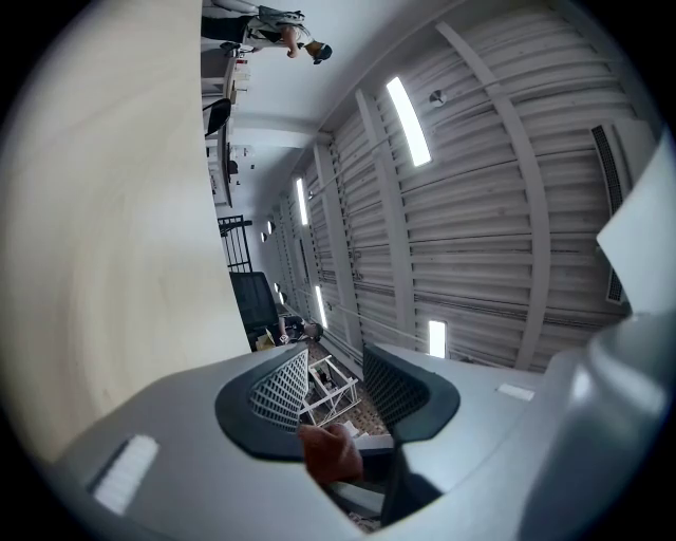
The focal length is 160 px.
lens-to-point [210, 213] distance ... 1.1 feet
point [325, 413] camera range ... 7.7 feet
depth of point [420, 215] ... 6.8 feet
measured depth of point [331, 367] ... 10.2 feet
